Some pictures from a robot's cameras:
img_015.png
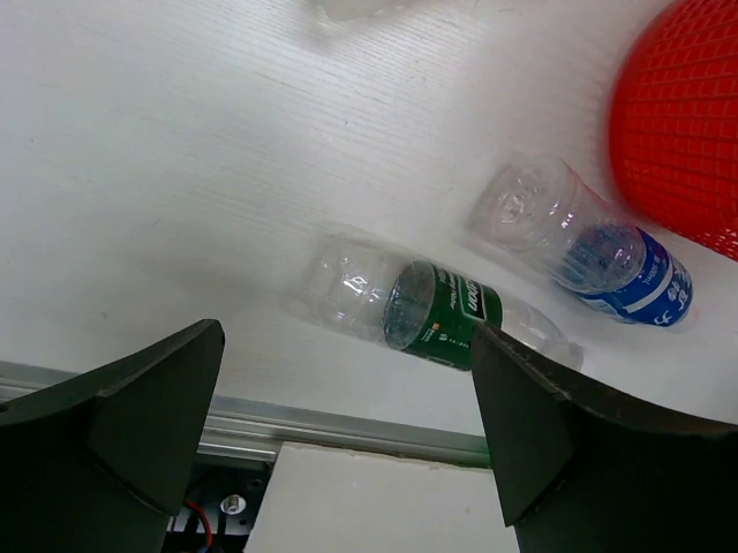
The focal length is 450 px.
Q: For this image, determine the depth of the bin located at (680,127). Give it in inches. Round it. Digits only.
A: 11
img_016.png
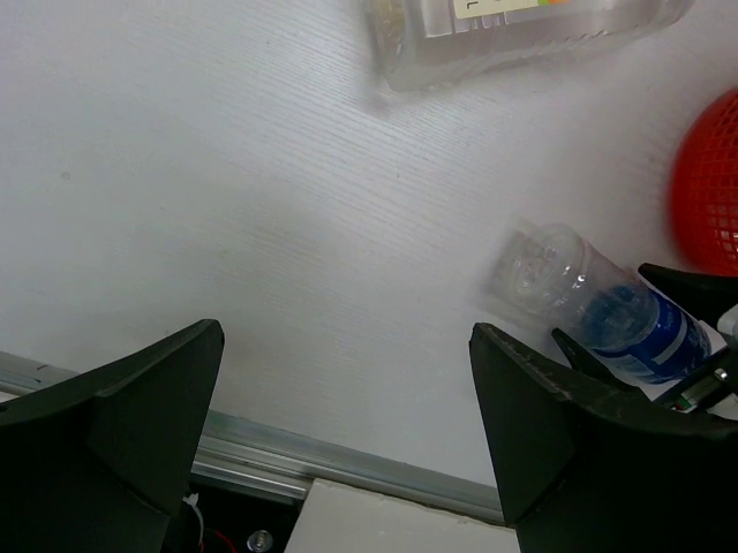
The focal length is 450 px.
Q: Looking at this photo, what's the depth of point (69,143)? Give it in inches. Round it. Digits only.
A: 11
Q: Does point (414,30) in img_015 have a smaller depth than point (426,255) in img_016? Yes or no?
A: Yes.
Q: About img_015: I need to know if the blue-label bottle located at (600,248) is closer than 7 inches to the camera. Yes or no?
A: No.
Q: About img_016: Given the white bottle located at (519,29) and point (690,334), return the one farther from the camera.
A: point (690,334)
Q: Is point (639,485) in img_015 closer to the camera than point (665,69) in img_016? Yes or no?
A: Yes.
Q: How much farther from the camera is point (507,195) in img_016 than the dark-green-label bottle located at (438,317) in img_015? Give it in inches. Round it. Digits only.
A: 3
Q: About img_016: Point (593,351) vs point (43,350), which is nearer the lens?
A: point (43,350)
